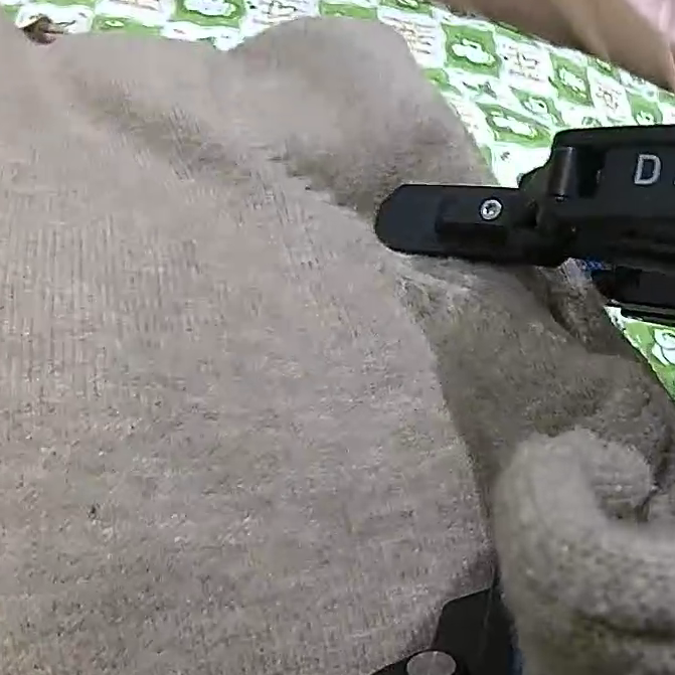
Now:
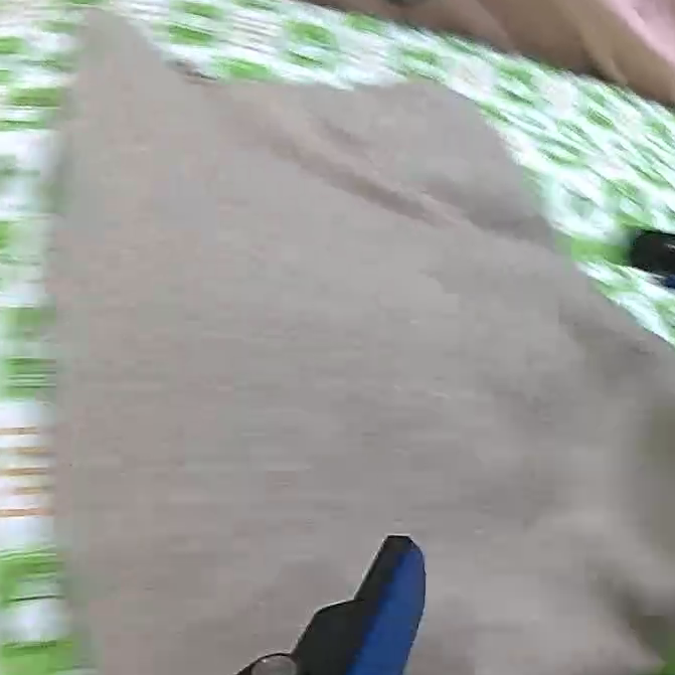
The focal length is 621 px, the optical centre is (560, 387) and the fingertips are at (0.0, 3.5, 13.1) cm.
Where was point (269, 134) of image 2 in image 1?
[96, 96]
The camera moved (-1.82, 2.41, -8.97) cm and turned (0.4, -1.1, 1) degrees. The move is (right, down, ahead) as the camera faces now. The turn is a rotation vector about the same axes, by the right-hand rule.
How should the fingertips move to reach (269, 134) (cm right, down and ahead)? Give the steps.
Same point in image 1: (96, 96)
Lens distortion: too large to triangulate
Depth ≈ 24.9 cm
Right of the camera ≈ -13.5 cm
Down from the camera ≈ -11.8 cm
Offset = (right, down, depth) − fingertips = (-13.5, -11.8, 24.9) − (0.0, 3.5, 13.1) = (-13.5, -15.3, 11.8) cm
If I closed now, would that point be between the fingertips? no
